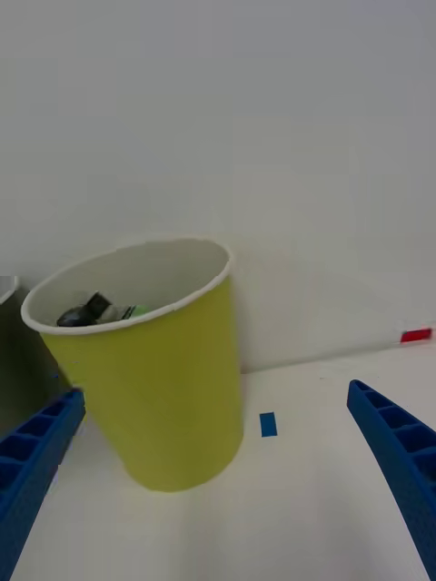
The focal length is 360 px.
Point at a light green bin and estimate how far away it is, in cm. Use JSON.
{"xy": [172, 400], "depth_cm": 32.0}
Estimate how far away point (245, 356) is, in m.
0.53
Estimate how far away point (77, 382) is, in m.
0.31
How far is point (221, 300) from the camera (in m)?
0.32
